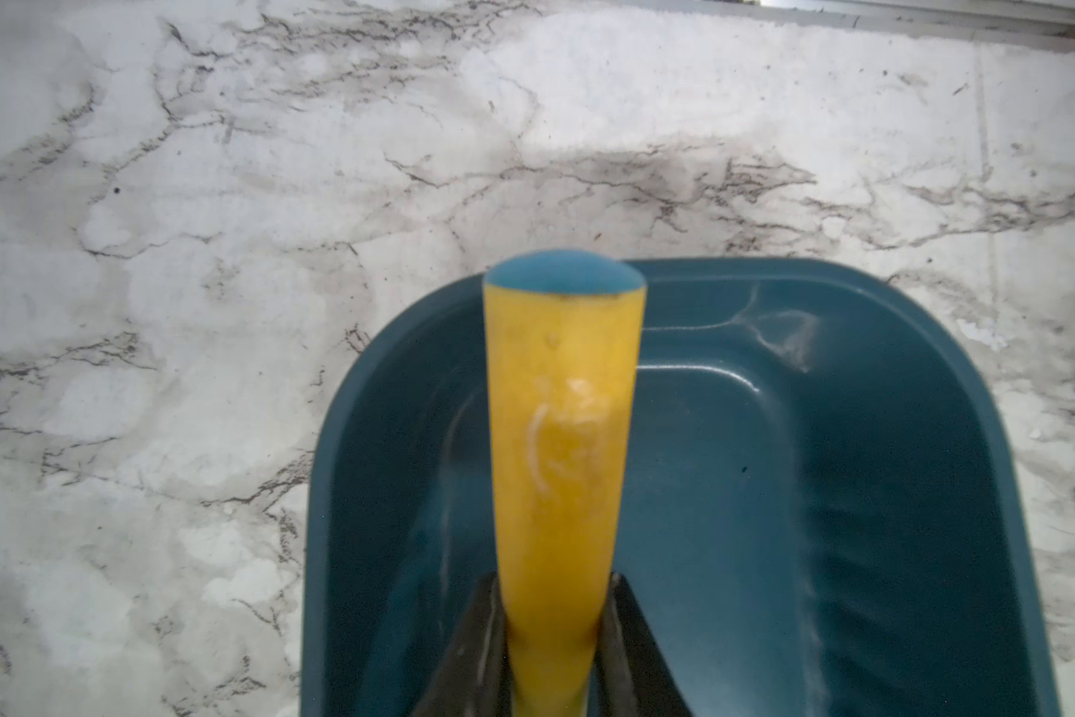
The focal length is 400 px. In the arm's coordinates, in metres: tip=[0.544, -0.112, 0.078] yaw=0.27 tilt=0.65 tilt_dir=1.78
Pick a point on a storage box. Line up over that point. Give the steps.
Storage box: pixel (899, 496)
Where the gripper would land: (546, 593)
Offset right in the image ≈ 0.104 m
Offset up in the image ≈ 0.018 m
Image right, in the arm's axes = (cos(yaw), sin(yaw)) = (cos(0.27), sin(0.27)) = (0.964, 0.267)
Image up, in the arm's axes = (-sin(yaw), cos(yaw)) = (-0.267, 0.964)
Move = offset right × image right + offset up × image up = 0.104 × (0.964, 0.267) + 0.018 × (-0.267, 0.964) = (0.095, 0.045) m
New position = tip + move = (0.544, -0.112) + (0.095, 0.045) = (0.639, -0.067) m
Length of the move = √(0.095² + 0.045²) = 0.105 m
Lined up to begin with (within 0.02 m)? 0.105 ≥ 0.02, so no
